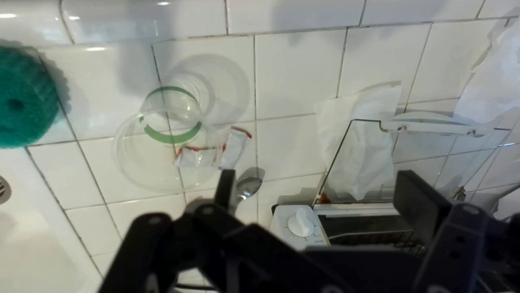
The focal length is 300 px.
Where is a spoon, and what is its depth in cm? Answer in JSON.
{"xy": [248, 187], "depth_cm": 43.4}
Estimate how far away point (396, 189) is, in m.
0.16
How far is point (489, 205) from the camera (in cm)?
63.9
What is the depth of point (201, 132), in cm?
39.2
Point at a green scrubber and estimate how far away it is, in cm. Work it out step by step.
Position in the image: (24, 97)
Edge pixels: (30, 47), (30, 144)
Size in the image = 144 − 47 = 97 px
Actual size ≈ 9.8 cm
Depth = focal length × actual size ÷ size in the image = 300 × 9.8 ÷ 97 = 30.3 cm
